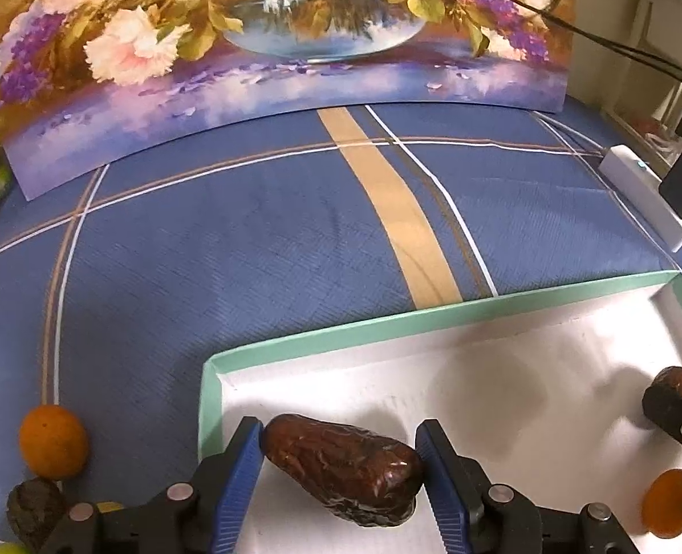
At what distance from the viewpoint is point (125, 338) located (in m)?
0.149

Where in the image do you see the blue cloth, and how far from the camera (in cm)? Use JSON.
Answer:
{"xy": [215, 250], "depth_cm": 18.0}

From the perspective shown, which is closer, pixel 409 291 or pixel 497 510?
pixel 497 510

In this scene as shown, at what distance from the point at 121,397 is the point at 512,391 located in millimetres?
182

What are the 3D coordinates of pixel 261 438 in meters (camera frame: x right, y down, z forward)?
(-0.027, 0.054, 0.106)

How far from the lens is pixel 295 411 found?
132 mm

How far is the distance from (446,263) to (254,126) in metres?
0.196

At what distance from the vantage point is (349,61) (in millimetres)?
262

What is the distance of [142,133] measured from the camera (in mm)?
248

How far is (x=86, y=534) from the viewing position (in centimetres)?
4.4

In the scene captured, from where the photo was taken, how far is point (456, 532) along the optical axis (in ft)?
0.198

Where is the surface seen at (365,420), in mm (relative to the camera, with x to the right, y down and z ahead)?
(10, 57, 131)

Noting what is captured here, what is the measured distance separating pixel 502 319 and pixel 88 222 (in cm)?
26.6

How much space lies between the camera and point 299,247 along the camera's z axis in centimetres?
18.0

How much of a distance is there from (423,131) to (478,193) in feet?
0.272

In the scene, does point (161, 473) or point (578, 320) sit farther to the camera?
point (578, 320)

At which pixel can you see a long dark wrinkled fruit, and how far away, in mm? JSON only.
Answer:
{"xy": [341, 470], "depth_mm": 91}

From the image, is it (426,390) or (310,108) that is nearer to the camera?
(426,390)

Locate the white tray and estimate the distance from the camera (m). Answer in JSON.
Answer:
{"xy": [444, 319], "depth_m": 0.135}

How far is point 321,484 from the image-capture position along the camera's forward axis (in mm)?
92
